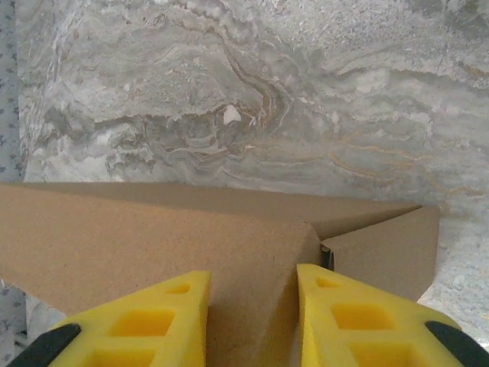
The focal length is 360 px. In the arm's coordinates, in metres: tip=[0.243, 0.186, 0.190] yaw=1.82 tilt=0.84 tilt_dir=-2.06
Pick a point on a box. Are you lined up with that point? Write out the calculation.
Box: at (139, 237)
Spot straight below the gripper: (252, 285)
Error right in the image ≈ -0.053 m
Error up in the image ≈ 0.008 m
Image right, in the arm's axes = (cos(yaw), sin(yaw)) = (cos(1.82), sin(1.82)) = (-0.247, 0.969)
Image up, in the arm's axes = (-sin(yaw), cos(yaw)) = (-0.969, -0.247)
Move = error right * image right + error up * image up = -0.053 * (-0.247, 0.969) + 0.008 * (-0.969, -0.247) = (0.005, -0.053) m
Target = tip + move = (0.243, 0.186) + (0.005, -0.053) = (0.248, 0.133) m
Distance to move = sqrt(0.005^2 + (-0.053)^2) = 0.053 m
Lined up (within 0.02 m)? 0.053 >= 0.02, so no
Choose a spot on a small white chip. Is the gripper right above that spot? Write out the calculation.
Small white chip: at (231, 114)
Spot straight below the gripper: (252, 285)
Error right in the image ≈ -0.162 m
Error up in the image ≈ 0.090 m
Image right, in the arm's axes = (cos(yaw), sin(yaw)) = (cos(1.82), sin(1.82)) = (-0.247, 0.969)
Image up, in the arm's axes = (-sin(yaw), cos(yaw)) = (-0.969, -0.247)
Move = error right * image right + error up * image up = -0.162 * (-0.247, 0.969) + 0.090 * (-0.969, -0.247) = (-0.047, -0.179) m
Target = tip + move = (0.243, 0.186) + (-0.047, -0.179) = (0.196, 0.007) m
Distance to move = sqrt((-0.047)^2 + (-0.179)^2) = 0.185 m
Lined up (within 0.02 m)? 0.185 >= 0.02, so no
